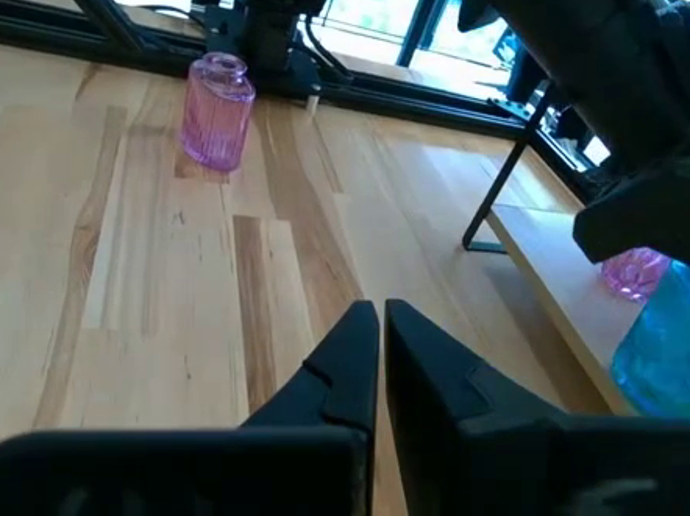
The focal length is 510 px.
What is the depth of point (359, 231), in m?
0.42
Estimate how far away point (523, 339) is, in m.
0.37
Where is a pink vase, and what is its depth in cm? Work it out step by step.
Location: (219, 86)
Opposite edges: (204, 163), (228, 55)
Size in pixels = √((228 − 204)² + (163 − 55)²) = 111 px
Actual size ≈ 8.9 cm
Depth = focal length × actual size ÷ size in pixels = 510 × 8.9 ÷ 111 = 40.9 cm
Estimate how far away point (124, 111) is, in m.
0.45
